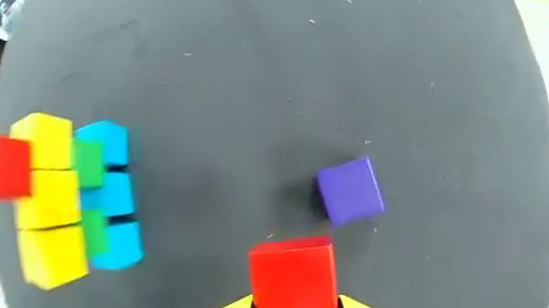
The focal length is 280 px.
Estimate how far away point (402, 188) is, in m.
0.167
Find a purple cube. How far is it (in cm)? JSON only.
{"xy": [350, 191], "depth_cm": 14.0}
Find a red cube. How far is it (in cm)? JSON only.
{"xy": [292, 281], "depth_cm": 9.2}
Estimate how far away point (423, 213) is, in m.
0.166
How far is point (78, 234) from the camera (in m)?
0.121
